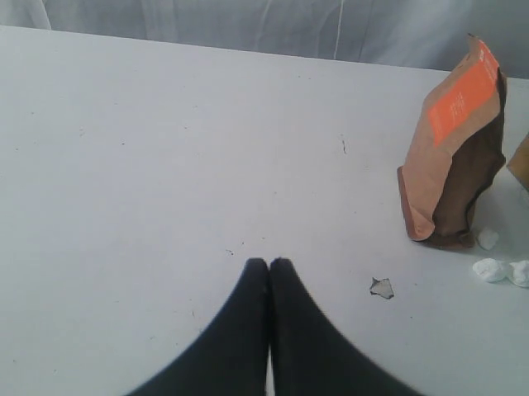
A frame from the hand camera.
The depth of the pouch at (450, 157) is 337 mm.
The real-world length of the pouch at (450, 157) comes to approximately 177 mm.
